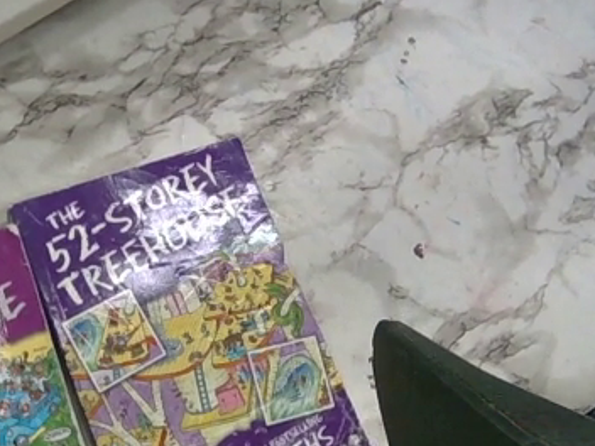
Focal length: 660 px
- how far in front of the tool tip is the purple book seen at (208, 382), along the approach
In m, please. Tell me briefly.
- 0.083 m from the fingertips.
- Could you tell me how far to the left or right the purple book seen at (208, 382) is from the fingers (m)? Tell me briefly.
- Maybe 0.009 m right.
